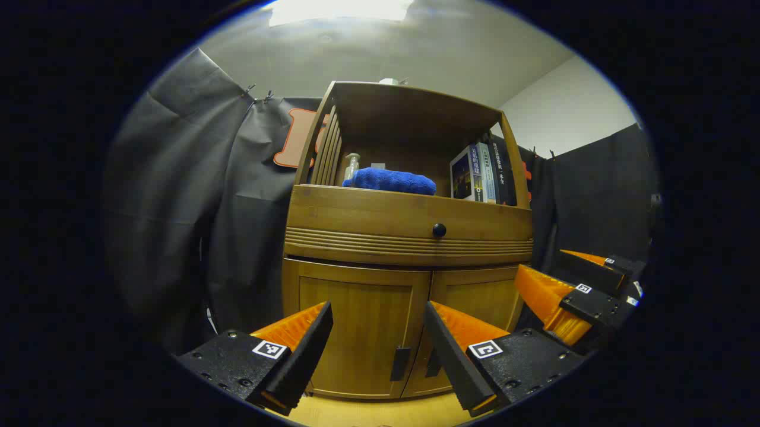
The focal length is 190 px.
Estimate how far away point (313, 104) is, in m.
0.809
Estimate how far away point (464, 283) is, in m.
0.327
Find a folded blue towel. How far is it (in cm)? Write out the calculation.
Pixel: (392, 181)
Opposite edges: (353, 176), (436, 185)
Apparent size = sqrt((436 - 353)^2 + (185 - 176)^2) = 83 px
Physical size ≈ 17.8 cm
Depth = focal length * physical size / apparent size = 190 * 17.8 / 83 = 40.7 cm
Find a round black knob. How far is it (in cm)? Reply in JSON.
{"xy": [439, 230], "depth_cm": 32.6}
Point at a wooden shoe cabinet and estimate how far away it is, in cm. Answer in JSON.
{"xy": [409, 228], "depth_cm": 33.6}
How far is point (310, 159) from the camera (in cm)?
41.8
